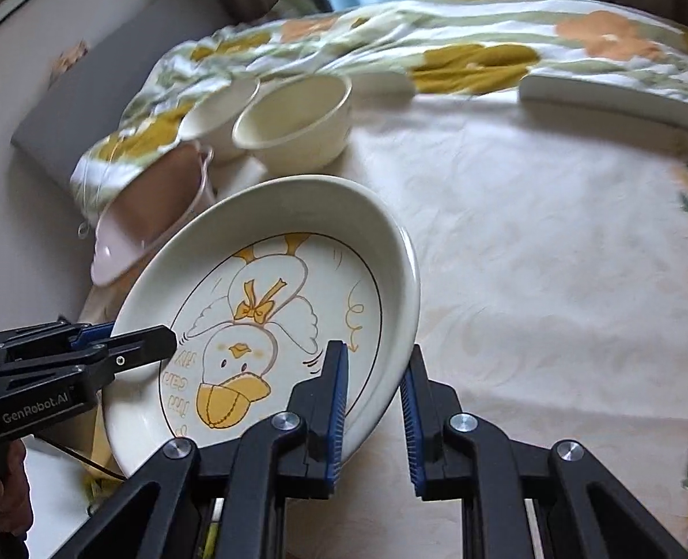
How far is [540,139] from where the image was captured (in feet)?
0.743

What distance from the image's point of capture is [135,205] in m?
0.340

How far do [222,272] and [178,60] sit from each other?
3.555 ft

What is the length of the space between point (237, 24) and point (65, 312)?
1.365m

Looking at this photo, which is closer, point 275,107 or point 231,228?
point 231,228

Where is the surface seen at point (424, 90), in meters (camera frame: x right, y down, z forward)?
(0.149, -0.360, 0.593)

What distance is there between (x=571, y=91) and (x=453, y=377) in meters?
0.261

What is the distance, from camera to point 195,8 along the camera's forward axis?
1060 mm

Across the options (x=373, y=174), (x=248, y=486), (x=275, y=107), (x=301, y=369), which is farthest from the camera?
(x=275, y=107)

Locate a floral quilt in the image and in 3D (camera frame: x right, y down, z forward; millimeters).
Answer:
[484, 38], at (315, -553, 628)

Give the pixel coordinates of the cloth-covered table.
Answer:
[570, 275]

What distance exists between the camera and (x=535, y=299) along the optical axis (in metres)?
0.180

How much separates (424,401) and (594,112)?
11.27 inches

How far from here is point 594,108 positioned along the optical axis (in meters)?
0.221

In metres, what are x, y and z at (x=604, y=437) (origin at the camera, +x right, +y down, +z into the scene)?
(0.130, 0.082, 0.130)

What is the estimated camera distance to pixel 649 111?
192 millimetres

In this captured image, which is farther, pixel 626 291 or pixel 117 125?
pixel 117 125

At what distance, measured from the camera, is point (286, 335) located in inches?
6.13

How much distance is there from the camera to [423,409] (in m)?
0.085
